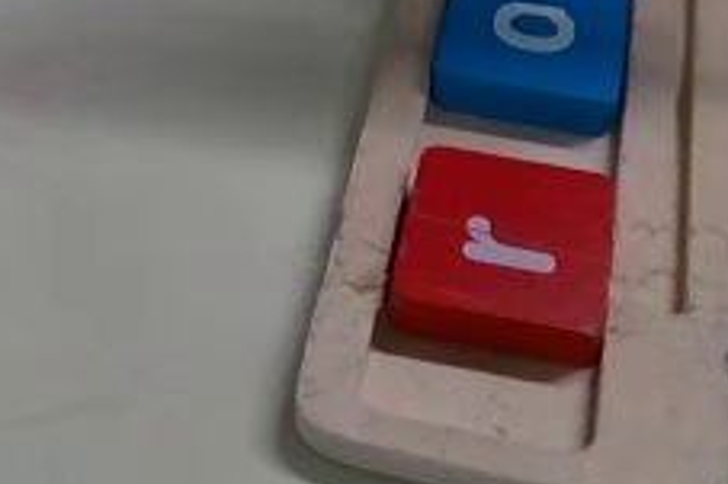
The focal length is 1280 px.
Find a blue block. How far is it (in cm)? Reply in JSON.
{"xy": [530, 52], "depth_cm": 23.0}
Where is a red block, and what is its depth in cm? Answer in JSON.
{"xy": [501, 264], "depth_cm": 19.9}
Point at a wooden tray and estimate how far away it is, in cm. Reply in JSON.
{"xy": [623, 440], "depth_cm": 18.6}
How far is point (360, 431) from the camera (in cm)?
18.8
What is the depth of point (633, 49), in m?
0.243
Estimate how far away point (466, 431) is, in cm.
18.8
